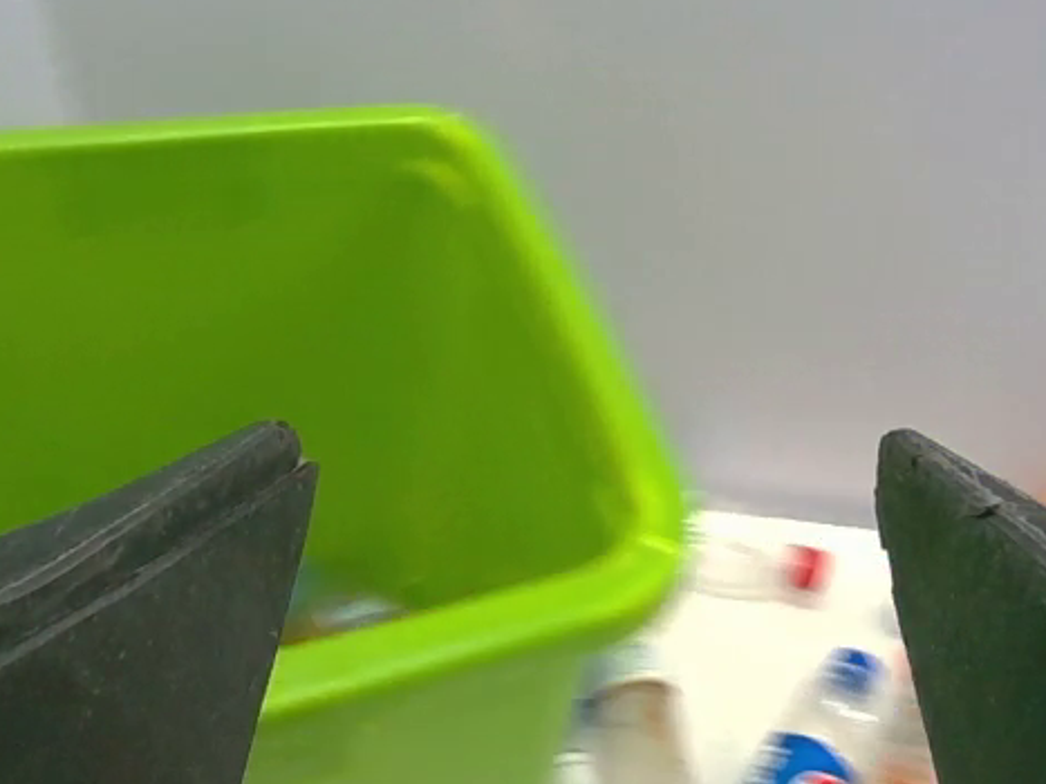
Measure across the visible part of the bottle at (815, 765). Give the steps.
Physical size ≈ 6.0 cm
Edge pixels: (764, 744), (857, 783)
Size in the image = sqrt((857 - 764)^2 + (783 - 744)^2) = 101 px
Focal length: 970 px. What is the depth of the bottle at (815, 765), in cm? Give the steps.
Distance = focal length * physical size / size in the image = 970 * 6.0 / 101 = 57.6 cm
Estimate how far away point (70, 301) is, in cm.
45.0
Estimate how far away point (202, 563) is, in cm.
11.2
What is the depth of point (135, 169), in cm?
42.4
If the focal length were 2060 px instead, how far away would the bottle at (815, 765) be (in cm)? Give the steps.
Distance = focal length * physical size / size in the image = 2060 * 6.0 / 101 = 122.4 cm
